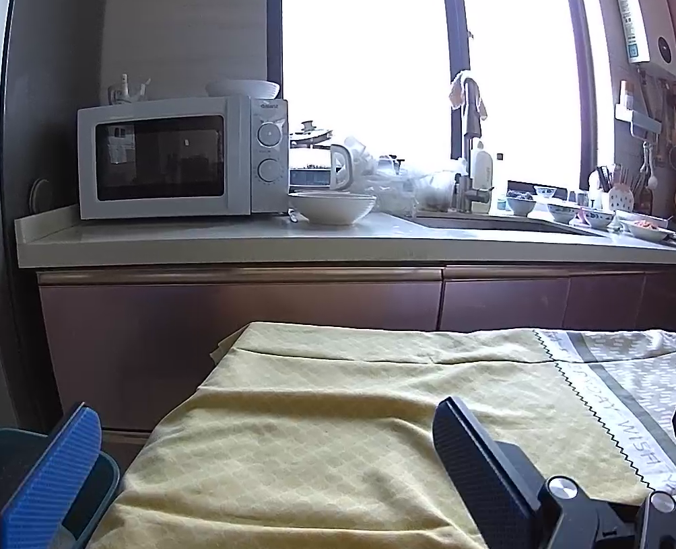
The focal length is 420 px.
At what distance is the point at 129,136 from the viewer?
0.732 metres

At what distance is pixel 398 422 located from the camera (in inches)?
12.19

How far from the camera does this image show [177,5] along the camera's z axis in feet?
3.210

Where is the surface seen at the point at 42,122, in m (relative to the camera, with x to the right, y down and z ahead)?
(-0.571, -0.315, 0.629)

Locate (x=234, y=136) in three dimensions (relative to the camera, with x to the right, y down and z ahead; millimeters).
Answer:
(-194, -270, 759)

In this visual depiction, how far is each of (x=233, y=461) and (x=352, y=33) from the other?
1.365 meters

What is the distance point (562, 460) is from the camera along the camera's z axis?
0.264m

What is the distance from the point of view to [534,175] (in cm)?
153.5

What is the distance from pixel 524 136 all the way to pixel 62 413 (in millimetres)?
1753

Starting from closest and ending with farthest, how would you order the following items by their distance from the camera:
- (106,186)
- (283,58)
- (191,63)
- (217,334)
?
(217,334) → (106,186) → (191,63) → (283,58)

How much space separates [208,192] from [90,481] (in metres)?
0.610

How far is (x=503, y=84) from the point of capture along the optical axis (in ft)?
4.659

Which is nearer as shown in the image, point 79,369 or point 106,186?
point 79,369

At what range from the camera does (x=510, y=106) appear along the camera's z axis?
4.751ft

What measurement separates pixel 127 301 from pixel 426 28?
4.384ft

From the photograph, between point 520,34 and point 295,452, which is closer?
point 295,452

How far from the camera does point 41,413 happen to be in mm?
606

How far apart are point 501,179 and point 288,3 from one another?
921 millimetres

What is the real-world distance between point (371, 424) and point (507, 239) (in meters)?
0.567

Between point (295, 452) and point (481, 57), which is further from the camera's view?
point (481, 57)

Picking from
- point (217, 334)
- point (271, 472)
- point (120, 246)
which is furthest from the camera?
point (217, 334)

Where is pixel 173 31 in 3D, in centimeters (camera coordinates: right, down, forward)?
(-44.9, -72.4, 99.5)

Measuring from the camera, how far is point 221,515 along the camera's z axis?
0.201 m
